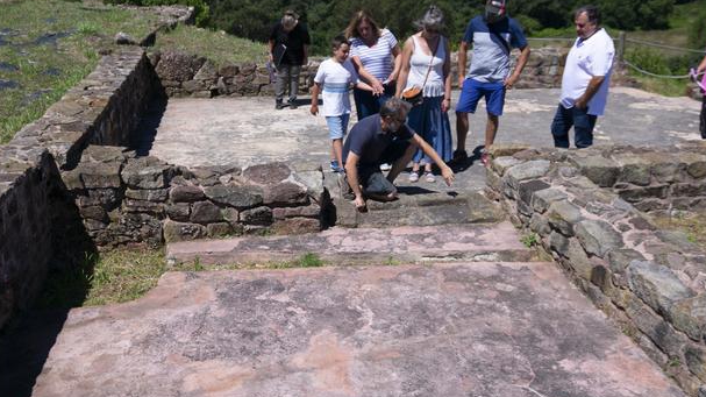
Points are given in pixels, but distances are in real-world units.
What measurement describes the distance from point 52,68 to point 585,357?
831 cm

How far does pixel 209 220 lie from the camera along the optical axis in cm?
562

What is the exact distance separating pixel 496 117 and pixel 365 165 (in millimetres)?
2025

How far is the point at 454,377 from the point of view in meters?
3.82

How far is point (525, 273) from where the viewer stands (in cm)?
510

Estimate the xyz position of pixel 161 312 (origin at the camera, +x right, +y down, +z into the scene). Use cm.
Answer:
(-128, 76, 443)

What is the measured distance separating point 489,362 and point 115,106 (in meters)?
5.66

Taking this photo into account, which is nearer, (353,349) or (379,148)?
(353,349)

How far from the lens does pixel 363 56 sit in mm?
7098

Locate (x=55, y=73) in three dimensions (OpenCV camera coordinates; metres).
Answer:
(-4.12, -1.73, 9.14)

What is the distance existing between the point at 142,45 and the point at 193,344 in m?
8.90

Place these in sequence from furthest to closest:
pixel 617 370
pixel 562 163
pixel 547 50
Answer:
pixel 547 50, pixel 562 163, pixel 617 370

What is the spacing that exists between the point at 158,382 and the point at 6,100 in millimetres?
5312

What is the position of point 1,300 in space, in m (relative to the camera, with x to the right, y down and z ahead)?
(-2.28, 0.66, 4.23)

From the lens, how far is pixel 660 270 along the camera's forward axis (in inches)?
168

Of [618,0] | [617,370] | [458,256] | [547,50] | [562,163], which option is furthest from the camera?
[618,0]

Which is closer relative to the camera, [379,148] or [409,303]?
[409,303]

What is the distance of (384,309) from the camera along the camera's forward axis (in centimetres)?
450

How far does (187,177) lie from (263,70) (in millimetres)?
6065

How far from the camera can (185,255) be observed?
5.21m

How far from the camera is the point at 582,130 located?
6.98 m

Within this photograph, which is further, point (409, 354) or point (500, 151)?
point (500, 151)

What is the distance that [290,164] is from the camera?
6.14m
